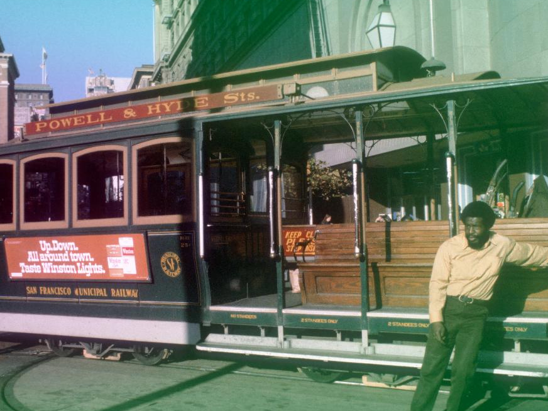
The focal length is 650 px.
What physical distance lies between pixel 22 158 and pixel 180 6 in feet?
129

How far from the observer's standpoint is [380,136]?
28.9 feet

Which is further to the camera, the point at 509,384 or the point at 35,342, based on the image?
the point at 35,342

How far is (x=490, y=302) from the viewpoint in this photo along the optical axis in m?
6.11

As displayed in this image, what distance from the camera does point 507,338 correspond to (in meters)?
5.98

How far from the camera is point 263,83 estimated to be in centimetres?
882

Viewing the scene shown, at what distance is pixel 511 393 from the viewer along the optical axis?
20.3 feet

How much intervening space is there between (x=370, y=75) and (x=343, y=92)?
411 mm

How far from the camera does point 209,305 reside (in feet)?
24.9

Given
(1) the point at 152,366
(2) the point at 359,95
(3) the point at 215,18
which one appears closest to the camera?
(2) the point at 359,95

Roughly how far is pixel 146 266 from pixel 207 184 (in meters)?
1.26

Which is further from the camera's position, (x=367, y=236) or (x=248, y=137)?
(x=248, y=137)

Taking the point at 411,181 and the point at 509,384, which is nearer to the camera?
the point at 509,384

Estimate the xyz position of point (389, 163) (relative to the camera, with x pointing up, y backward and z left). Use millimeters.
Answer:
(1005, -15348, -2741)

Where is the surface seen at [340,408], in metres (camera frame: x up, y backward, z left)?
(-1.92, -6.20, -0.63)

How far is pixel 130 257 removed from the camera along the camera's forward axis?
806 cm

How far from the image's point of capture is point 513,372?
224 inches

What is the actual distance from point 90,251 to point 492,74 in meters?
5.43

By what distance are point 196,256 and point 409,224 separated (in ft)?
8.21

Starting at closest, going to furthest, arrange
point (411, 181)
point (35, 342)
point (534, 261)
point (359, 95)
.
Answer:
point (534, 261), point (359, 95), point (35, 342), point (411, 181)

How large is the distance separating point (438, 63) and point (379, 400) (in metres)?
4.46

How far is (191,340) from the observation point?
766 centimetres

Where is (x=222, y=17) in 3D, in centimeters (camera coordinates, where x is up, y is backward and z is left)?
(976, -3361, 270)
